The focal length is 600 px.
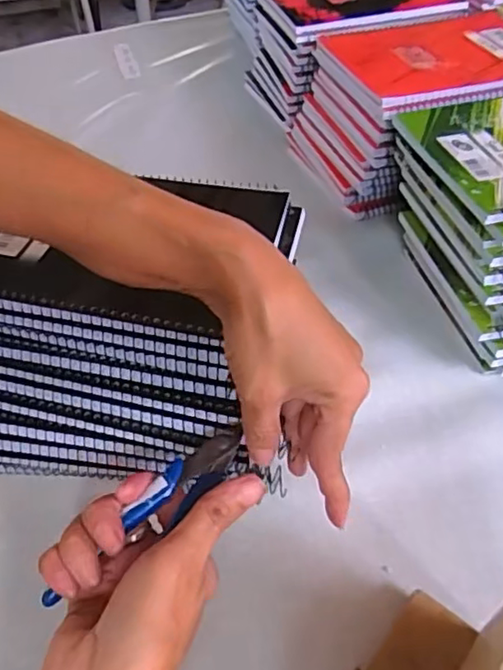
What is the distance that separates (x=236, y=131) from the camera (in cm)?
76.2

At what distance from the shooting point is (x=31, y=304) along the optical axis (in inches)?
13.29

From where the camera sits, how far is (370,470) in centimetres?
39.9

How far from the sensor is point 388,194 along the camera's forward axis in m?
0.596

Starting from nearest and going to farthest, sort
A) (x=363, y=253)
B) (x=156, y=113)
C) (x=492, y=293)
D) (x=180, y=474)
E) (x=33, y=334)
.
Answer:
1. (x=180, y=474)
2. (x=33, y=334)
3. (x=492, y=293)
4. (x=363, y=253)
5. (x=156, y=113)

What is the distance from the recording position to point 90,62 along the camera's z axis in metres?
0.878

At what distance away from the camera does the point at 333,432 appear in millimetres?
301

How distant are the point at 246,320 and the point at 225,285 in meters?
0.018

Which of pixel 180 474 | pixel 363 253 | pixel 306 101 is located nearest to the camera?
pixel 180 474

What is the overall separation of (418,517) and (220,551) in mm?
122

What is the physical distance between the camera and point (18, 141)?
24.7 cm

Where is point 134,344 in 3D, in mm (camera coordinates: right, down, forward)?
(-67, 5, 338)

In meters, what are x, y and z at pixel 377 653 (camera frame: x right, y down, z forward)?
(0.063, 0.162, 0.322)

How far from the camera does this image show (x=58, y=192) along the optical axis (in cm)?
25.3

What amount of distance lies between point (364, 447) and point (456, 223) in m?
0.175

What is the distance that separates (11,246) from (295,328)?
21.0 cm

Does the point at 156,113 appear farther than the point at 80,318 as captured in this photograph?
Yes

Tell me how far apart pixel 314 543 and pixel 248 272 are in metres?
0.185

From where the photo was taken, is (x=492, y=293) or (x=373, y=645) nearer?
(x=373, y=645)

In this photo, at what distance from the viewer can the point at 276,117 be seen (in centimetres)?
72.3

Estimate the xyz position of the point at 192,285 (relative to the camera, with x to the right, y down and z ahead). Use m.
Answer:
(-0.028, -0.023, 0.277)

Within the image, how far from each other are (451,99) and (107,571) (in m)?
0.468

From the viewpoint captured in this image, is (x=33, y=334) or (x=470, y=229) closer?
(x=33, y=334)
